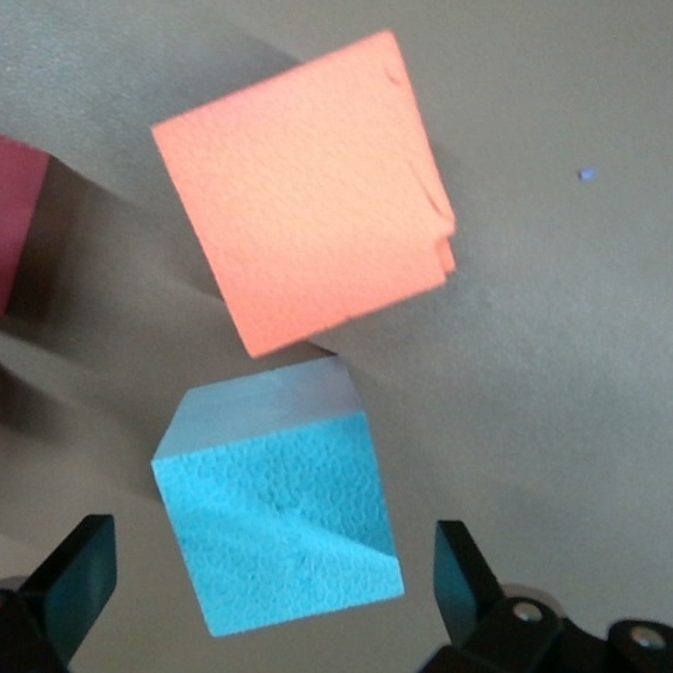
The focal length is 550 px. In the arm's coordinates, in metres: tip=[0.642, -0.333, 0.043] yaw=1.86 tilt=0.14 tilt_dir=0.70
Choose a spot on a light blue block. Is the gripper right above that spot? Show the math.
Light blue block: at (279, 512)
Going straight down, the gripper lands at: (275, 547)
Error right in the picture: about 0.002 m
Error up in the picture: about 0.019 m
Picture right, in the arm's axes = (cos(yaw), sin(yaw)) = (cos(1.86), sin(1.86)) = (-0.285, 0.958)
Picture up, in the arm's axes = (-sin(yaw), cos(yaw)) = (-0.958, -0.285)
Move = error right * picture right + error up * picture up = 0.002 * (-0.285, 0.958) + 0.019 * (-0.958, -0.285) = (-0.019, -0.003) m
New position = tip + move = (0.642, -0.333) + (-0.019, -0.003) = (0.623, -0.336) m
Distance to move = sqrt((-0.019)^2 + (-0.003)^2) = 0.019 m
Lined up (within 0.02 m)? 0.019 < 0.02, so yes
